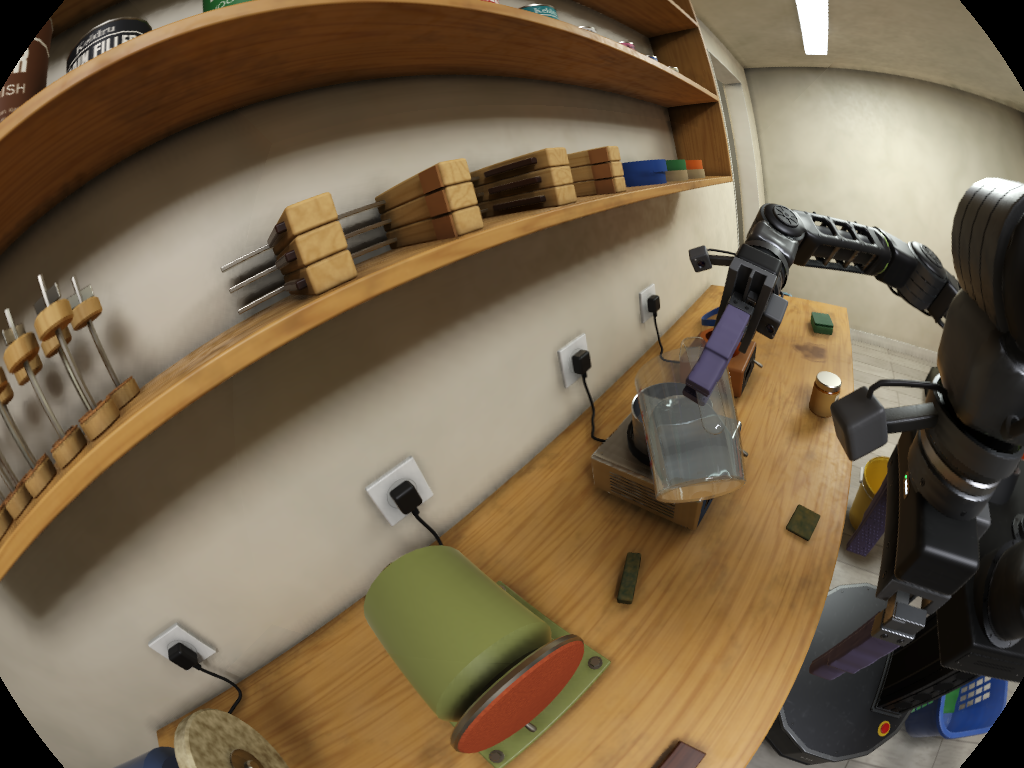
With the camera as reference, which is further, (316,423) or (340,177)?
(316,423)

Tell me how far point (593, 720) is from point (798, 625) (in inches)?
10.88

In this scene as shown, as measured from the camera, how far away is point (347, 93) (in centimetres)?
29.2

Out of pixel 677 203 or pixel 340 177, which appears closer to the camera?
pixel 340 177

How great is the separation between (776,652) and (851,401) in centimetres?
37.8

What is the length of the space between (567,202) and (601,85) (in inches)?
18.21

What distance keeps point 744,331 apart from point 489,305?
354 millimetres

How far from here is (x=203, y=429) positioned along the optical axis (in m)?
0.285

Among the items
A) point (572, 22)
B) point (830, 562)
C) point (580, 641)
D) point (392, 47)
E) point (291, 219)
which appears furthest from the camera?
point (572, 22)

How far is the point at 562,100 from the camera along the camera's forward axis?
0.515 metres

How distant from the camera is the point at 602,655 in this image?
0.333 metres

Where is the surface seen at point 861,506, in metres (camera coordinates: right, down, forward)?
(1.449, 0.508, 0.898)

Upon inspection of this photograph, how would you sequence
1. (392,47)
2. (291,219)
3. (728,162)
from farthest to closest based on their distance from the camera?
(728,162), (392,47), (291,219)

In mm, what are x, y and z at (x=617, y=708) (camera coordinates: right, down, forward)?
(119, 365, 269)

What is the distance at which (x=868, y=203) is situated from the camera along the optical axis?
55.65 inches

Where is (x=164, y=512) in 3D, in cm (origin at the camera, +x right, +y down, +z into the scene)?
(-40.6, 15.0, 25.3)

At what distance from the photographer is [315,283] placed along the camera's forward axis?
0.214 m

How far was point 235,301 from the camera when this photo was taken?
0.943 feet

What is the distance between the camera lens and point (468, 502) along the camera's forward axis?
1.940ft

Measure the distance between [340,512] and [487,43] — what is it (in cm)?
63.6

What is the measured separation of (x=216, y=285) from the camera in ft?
0.879

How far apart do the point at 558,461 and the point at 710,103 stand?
3.494 ft

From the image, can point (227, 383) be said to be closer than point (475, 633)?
No
